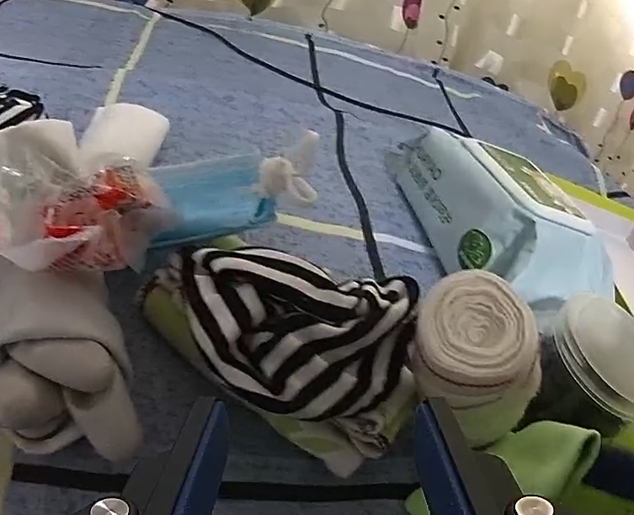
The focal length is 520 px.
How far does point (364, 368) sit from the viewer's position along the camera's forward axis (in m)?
0.165

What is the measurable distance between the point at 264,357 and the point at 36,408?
73mm

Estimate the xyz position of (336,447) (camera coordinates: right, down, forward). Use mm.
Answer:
(7, 66, 173)

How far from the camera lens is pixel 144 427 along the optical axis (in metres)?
0.171

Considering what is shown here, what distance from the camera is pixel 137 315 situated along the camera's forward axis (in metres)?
0.207

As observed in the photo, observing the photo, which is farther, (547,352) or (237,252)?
(547,352)

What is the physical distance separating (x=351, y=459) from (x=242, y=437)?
41mm

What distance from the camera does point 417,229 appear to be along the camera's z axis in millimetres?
334

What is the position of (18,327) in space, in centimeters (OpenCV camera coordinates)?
(-9.1, 2.1, 13.8)

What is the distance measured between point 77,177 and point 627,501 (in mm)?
241

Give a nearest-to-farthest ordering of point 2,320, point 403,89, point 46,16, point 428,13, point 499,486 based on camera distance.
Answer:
point 499,486 < point 2,320 < point 46,16 < point 403,89 < point 428,13

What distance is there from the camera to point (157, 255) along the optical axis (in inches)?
7.92

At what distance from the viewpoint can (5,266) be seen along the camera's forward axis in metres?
0.145

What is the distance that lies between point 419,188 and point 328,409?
0.212m

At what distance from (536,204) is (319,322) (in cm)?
16.3

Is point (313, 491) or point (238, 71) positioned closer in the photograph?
point (313, 491)

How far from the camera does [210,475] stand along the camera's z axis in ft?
0.315

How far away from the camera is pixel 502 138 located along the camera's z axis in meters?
0.544

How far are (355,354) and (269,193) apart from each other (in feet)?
0.224

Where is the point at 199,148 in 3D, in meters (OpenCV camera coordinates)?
(-0.074, -0.070, 0.318)

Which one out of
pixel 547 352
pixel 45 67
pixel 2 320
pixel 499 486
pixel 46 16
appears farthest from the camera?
pixel 46 16

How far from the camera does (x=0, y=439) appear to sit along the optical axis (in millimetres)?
146

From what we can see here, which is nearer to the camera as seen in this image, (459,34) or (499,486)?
(499,486)
